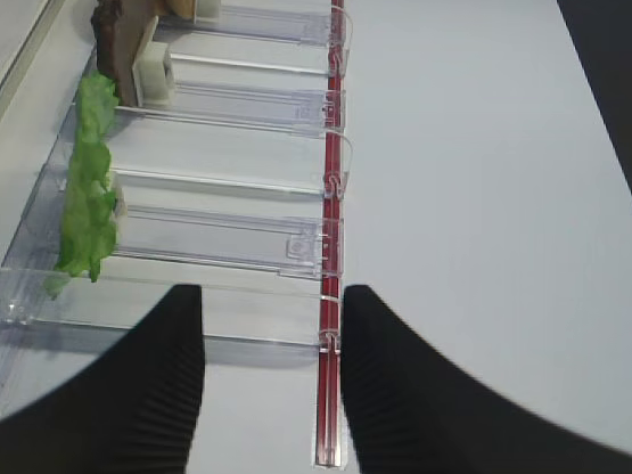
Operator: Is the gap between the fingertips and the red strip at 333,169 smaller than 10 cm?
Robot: no
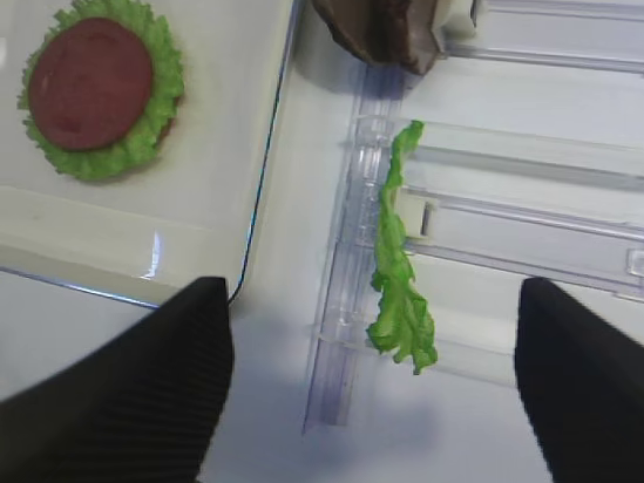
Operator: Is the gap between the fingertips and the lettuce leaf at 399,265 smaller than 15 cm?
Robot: yes
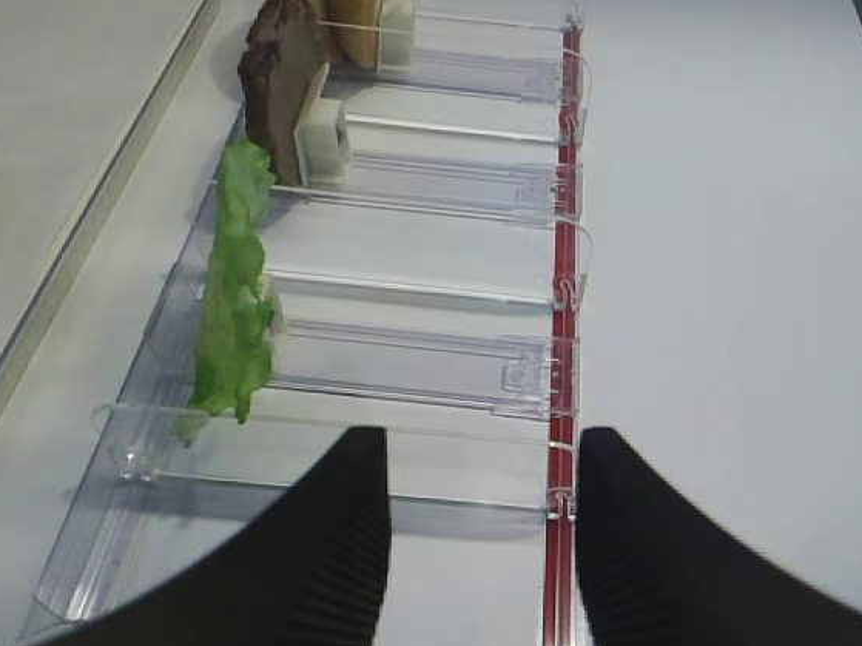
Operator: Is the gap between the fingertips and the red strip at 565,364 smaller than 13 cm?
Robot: no
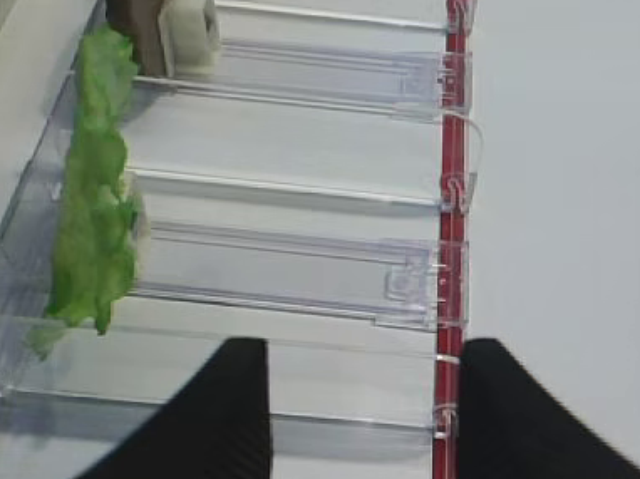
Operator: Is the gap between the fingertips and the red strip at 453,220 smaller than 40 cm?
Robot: yes
